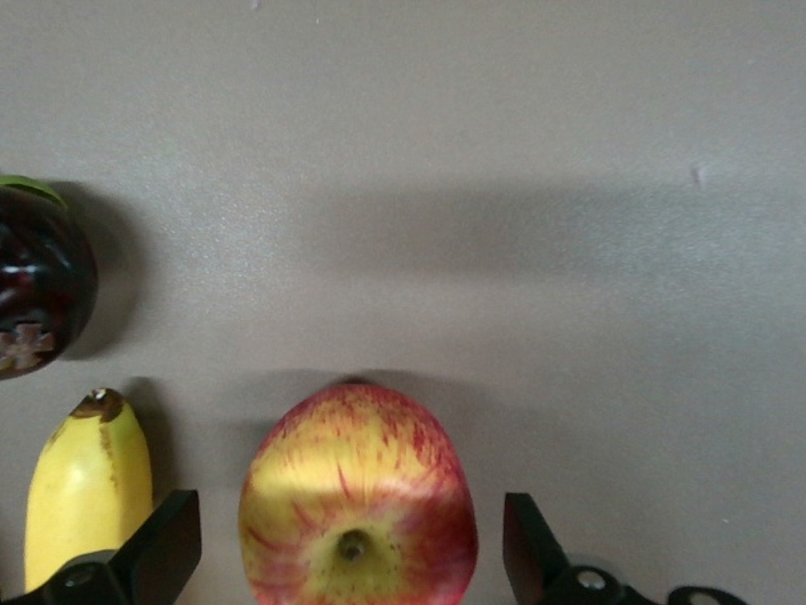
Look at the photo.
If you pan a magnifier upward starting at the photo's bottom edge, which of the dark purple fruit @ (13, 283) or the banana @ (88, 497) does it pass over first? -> the banana
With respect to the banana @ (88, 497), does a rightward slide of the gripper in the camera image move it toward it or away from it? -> away from it
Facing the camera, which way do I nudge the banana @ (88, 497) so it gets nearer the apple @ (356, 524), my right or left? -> left
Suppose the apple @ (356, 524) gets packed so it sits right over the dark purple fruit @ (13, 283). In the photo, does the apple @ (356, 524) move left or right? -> left
